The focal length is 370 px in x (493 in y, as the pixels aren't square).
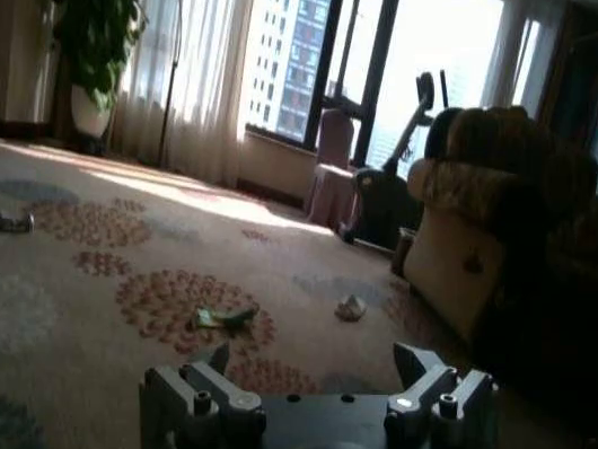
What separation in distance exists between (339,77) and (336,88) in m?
0.16

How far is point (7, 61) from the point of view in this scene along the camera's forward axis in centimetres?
269.2

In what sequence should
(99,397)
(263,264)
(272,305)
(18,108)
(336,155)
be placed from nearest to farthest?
(99,397)
(272,305)
(263,264)
(18,108)
(336,155)

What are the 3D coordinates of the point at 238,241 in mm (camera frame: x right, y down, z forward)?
(-365, 78, 2193)

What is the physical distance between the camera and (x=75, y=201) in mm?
1953

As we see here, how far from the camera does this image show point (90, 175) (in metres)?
2.55

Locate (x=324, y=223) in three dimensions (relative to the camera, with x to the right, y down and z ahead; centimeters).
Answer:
(23.9, -0.5, 354.5)

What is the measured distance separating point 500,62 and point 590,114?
36.74 inches

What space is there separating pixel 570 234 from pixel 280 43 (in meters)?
2.96

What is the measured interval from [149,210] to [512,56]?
155.40 inches

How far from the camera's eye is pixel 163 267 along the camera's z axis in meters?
1.53

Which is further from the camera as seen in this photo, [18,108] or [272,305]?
[18,108]

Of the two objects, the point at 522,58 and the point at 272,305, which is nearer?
the point at 272,305

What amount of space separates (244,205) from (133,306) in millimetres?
2036

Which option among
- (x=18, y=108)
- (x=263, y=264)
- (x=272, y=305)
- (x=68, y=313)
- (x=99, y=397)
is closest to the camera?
(x=99, y=397)

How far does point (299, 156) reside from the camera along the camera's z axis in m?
4.00

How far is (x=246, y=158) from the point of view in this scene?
3.95 m

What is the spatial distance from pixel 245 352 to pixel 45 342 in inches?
21.30

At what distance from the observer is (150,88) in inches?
144.15

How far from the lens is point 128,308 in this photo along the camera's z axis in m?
1.18

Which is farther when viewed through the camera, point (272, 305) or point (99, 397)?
point (272, 305)

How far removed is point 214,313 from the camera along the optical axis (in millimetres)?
1288

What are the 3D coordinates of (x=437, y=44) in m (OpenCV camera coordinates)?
(1.536, -1.504, 4.120)
